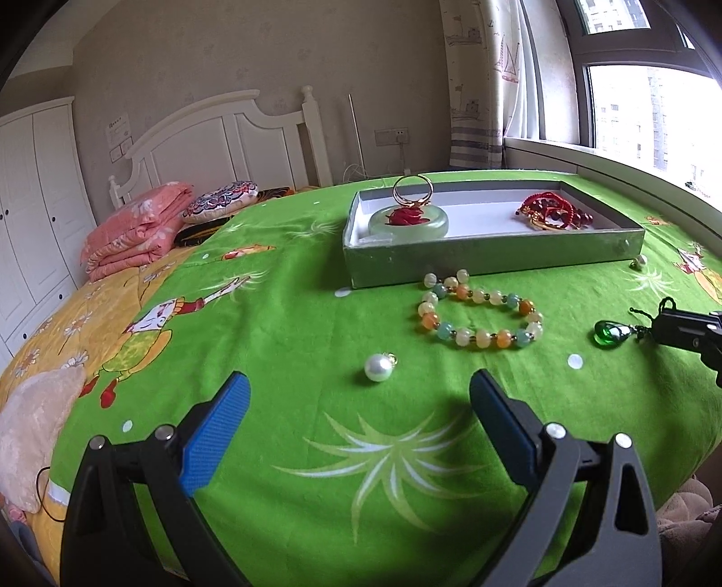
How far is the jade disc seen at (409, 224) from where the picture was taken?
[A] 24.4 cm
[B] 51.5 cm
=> A
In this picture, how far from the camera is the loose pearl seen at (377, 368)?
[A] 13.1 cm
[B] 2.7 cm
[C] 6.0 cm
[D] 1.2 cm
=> A
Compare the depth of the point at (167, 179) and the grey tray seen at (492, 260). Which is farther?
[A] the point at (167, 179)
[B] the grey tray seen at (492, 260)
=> A
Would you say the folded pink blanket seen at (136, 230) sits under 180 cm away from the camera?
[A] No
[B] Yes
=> B
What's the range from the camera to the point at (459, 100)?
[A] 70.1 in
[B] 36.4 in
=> B
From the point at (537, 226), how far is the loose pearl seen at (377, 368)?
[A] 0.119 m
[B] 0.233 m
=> B
